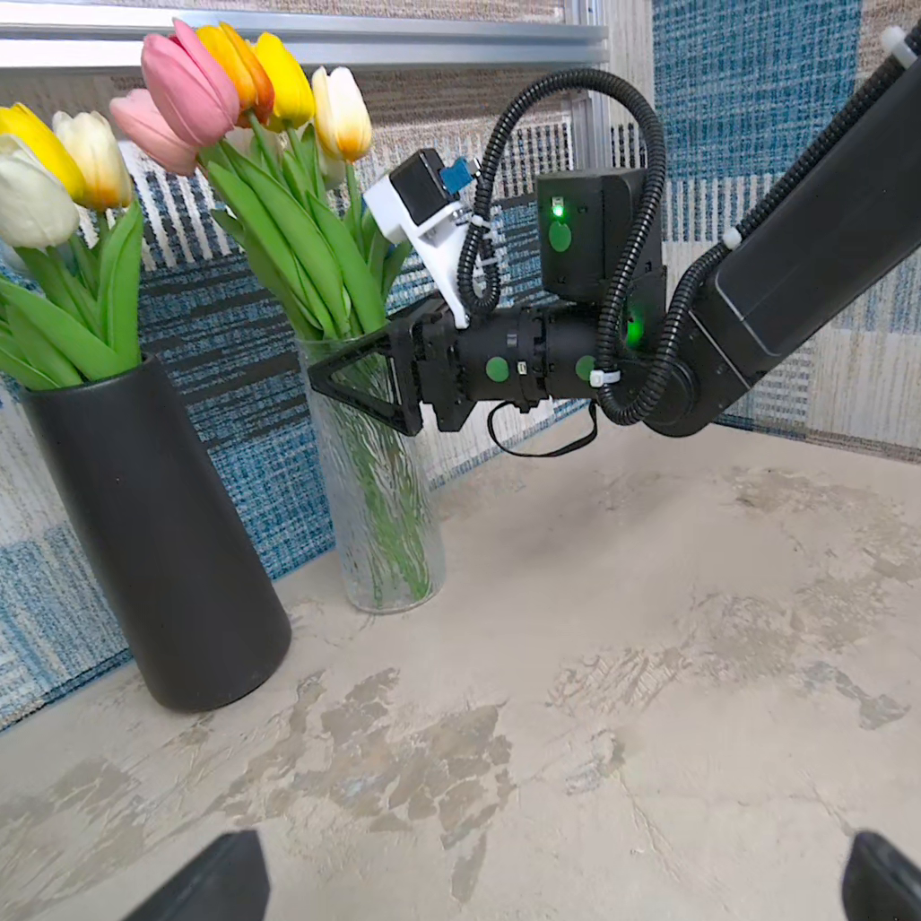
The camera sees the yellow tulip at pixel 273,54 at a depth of 332 millimeters.
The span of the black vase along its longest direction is 207 millimeters.
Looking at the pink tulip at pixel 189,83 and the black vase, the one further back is the black vase.
